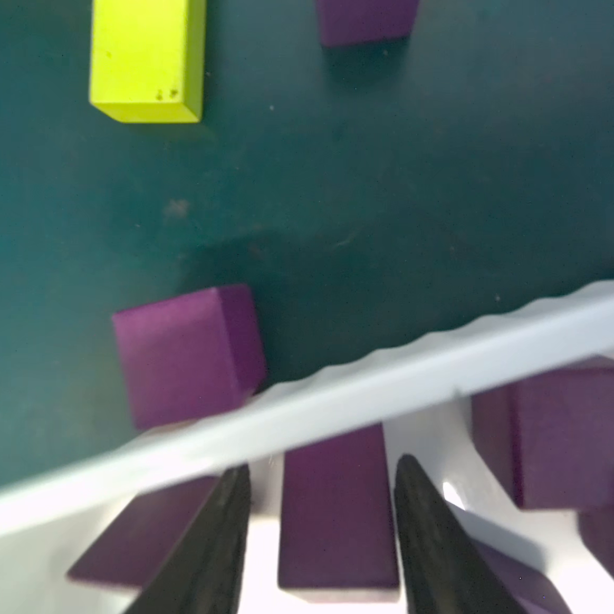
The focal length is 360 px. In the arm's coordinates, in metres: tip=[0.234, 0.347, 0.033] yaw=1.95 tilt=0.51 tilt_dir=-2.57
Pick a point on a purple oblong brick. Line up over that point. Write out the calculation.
Purple oblong brick: pixel (337, 540)
Spot straight below the gripper: (316, 485)
Error right in the picture ≈ 0.006 m
Error up in the picture ≈ -0.004 m
Picture right, in the arm's axes = (cos(yaw), sin(yaw)) = (cos(1.95), sin(1.95)) = (-0.370, 0.929)
Picture up, in the arm's axes = (-sin(yaw), cos(yaw)) = (-0.929, -0.370)
Move = error right × picture right + error up × picture up = 0.006 × (-0.370, 0.929) + (-0.004) × (-0.929, -0.370) = (0.001, 0.007) m
New position = tip + move = (0.234, 0.347) + (0.001, 0.007) = (0.235, 0.354) m
Length of the move = √(0.001² + 0.007²) = 0.007 m
Lined up before the move (within 0.02 m)? 0.007 < 0.02, so yes
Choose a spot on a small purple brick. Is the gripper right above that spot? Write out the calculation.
Small purple brick: pixel (559, 426)
Spot straight below the gripper: (316, 485)
Error right in the picture ≈ 0.056 m
Error up in the picture ≈ 0.020 m
Picture right, in the arm's axes = (cos(yaw), sin(yaw)) = (cos(1.95), sin(1.95)) = (-0.370, 0.929)
Picture up, in the arm's axes = (-sin(yaw), cos(yaw)) = (-0.929, -0.370)
Move = error right × picture right + error up × picture up = 0.056 × (-0.370, 0.929) + 0.020 × (-0.929, -0.370) = (-0.039, 0.045) m
New position = tip + move = (0.234, 0.347) + (-0.039, 0.045) = (0.195, 0.392) m
Length of the move = √((-0.039)² + 0.045²) = 0.060 m
Lined up (within 0.02 m)? 0.060 ≥ 0.02, so no
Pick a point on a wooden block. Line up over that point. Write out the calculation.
Wooden block: pixel (147, 48)
Spot straight below the gripper: (316, 485)
Error right in the picture ≈ -0.053 m
Error up in the picture ≈ 0.117 m
Picture right, in the arm's axes = (cos(yaw), sin(yaw)) = (cos(1.95), sin(1.95)) = (-0.370, 0.929)
Picture up, in the arm's axes = (-sin(yaw), cos(yaw)) = (-0.929, -0.370)
Move = error right × picture right + error up × picture up = -0.053 × (-0.370, 0.929) + 0.117 × (-0.929, -0.370) = (-0.089, -0.093) m
New position = tip + move = (0.234, 0.347) + (-0.089, -0.093) = (0.145, 0.254) m
Length of the move = √((-0.089)² + (-0.093)²) = 0.129 m
Lined up before the move (within 0.02 m)? 0.129 ≥ 0.02, so no
